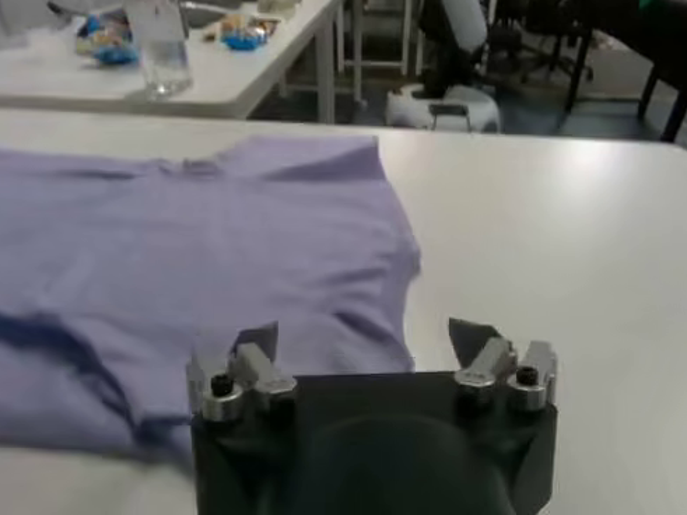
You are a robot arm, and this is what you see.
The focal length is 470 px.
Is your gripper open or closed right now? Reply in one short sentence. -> My gripper is open.
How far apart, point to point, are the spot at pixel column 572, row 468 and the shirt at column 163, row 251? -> ~325 mm.
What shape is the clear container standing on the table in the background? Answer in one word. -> Cylindrical
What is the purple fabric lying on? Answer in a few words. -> On the white table
